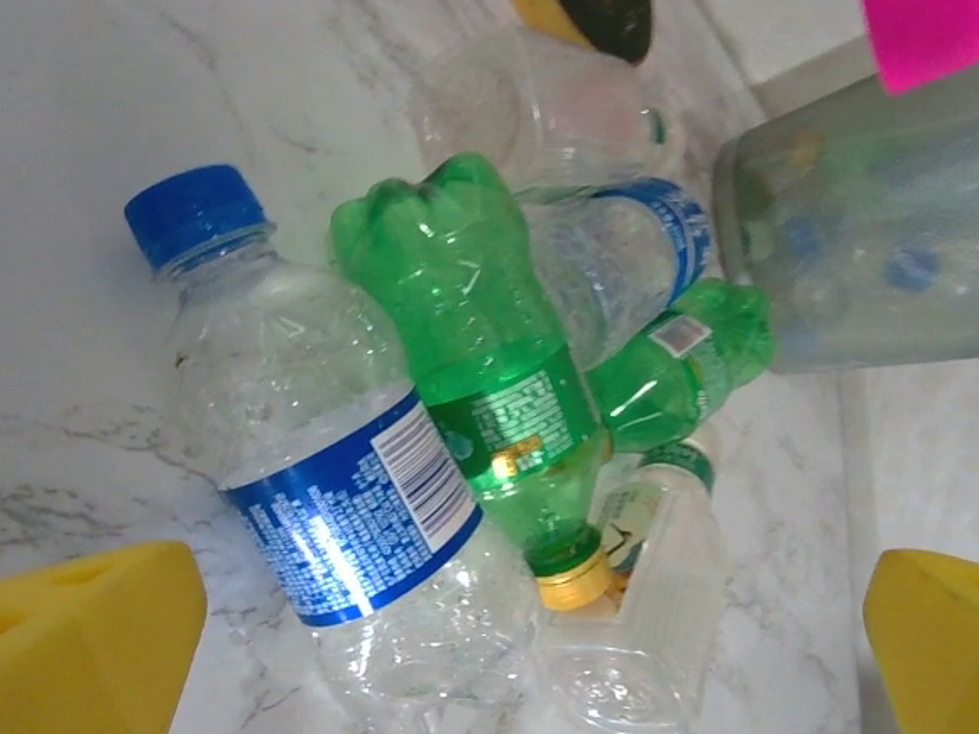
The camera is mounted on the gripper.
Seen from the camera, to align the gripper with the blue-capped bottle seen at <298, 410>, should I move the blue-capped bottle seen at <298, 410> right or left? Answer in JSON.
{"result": "right"}
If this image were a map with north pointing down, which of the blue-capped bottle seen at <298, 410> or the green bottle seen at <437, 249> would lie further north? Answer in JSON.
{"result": "the blue-capped bottle"}
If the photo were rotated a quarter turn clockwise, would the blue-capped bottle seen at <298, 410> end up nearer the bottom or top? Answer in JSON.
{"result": "top"}
